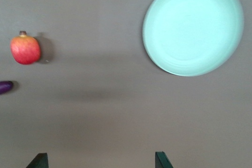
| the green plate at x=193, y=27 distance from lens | 45.2 centimetres |
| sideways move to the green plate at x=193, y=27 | 21.4 centimetres right |
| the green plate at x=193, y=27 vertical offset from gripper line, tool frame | 18.0 centimetres up |
